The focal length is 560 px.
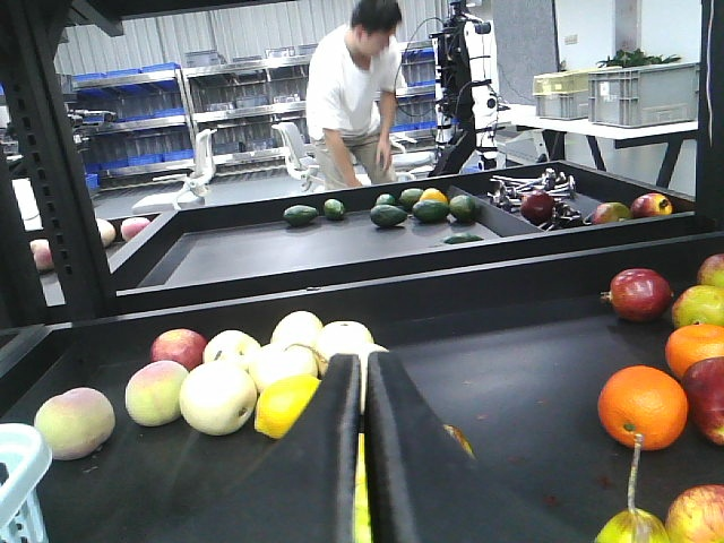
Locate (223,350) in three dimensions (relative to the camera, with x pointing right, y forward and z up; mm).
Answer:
(-173, 711, -121)

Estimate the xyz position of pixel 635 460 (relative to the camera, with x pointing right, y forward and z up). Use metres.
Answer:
(0.207, 0.424, -0.155)

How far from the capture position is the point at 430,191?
1.485 meters

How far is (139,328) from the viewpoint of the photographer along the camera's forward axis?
851 millimetres

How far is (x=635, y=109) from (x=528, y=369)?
1.824 metres

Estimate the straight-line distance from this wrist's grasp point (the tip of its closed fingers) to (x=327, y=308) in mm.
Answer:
745

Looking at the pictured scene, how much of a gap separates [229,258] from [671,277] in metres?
0.914

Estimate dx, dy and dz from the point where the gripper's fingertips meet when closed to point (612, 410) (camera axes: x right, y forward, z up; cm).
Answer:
(23.7, 41.1, -11.6)

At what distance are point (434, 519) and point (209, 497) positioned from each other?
554mm

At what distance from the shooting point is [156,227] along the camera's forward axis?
1.413 m

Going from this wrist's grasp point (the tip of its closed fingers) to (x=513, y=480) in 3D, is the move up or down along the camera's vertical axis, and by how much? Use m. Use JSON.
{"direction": "down", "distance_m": 0.178}

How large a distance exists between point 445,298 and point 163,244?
2.685 ft

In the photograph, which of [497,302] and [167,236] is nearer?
[497,302]

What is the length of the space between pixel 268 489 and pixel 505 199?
1448 mm

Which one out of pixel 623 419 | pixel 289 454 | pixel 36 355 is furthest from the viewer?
pixel 36 355

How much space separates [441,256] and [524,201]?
425 mm

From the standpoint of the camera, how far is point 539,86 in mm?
2956

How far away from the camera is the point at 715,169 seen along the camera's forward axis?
3.033ft

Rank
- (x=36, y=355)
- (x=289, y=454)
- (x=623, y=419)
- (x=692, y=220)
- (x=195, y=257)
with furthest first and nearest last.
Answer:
(x=195, y=257) → (x=692, y=220) → (x=36, y=355) → (x=623, y=419) → (x=289, y=454)

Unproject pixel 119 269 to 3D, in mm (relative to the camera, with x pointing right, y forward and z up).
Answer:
(-468, 1095, -29)

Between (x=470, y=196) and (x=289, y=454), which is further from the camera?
(x=470, y=196)

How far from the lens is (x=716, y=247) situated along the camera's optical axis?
874 millimetres

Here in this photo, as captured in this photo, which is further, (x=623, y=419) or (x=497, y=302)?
(x=497, y=302)

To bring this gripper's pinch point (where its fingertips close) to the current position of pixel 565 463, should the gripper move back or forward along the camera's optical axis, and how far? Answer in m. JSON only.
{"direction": "forward", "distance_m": 0.412}

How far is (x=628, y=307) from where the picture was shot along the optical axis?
76.7 cm

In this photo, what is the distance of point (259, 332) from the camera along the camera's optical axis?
2.833ft

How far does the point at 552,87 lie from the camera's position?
2817 mm
